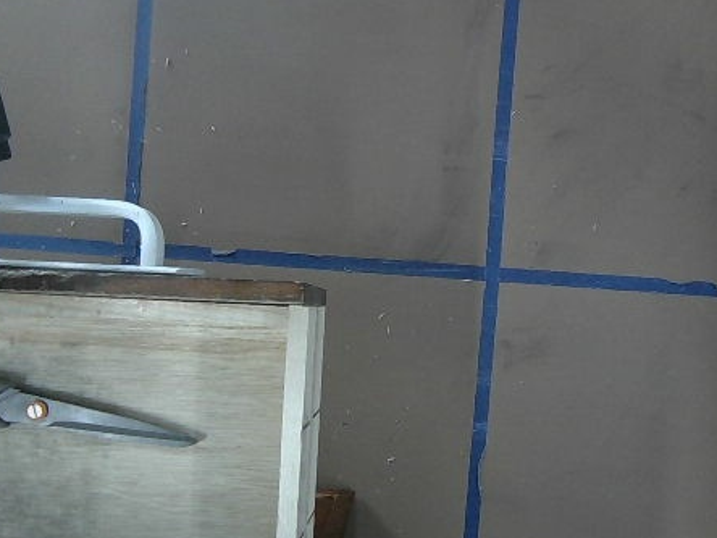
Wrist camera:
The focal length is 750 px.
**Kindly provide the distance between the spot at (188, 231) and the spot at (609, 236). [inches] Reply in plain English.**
Going straight from the spot at (188, 231) to the spot at (609, 236) covers 11.1in.

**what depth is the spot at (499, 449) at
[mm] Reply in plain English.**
The range from the camera to the spot at (499, 449) is 500mm.

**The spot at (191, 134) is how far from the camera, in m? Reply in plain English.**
The spot at (191, 134) has a depth from the camera of 0.514m.

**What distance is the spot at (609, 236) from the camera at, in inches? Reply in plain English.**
The range from the camera to the spot at (609, 236) is 19.4in.

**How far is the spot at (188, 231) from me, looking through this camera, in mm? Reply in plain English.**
In this image, the depth of the spot at (188, 231) is roughly 515mm.

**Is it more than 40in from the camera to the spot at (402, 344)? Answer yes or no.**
No

